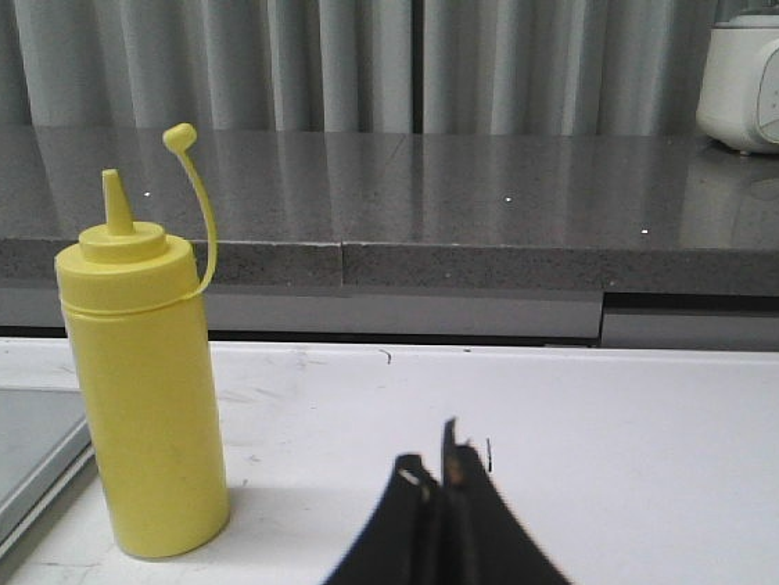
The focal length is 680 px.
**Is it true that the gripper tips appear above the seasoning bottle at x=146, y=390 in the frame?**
no

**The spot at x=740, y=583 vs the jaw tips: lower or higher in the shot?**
lower

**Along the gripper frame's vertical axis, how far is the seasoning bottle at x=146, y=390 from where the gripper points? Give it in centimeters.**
down by 7.6

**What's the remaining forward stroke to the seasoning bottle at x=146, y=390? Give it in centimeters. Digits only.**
19.4

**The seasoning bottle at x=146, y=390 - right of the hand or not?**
no

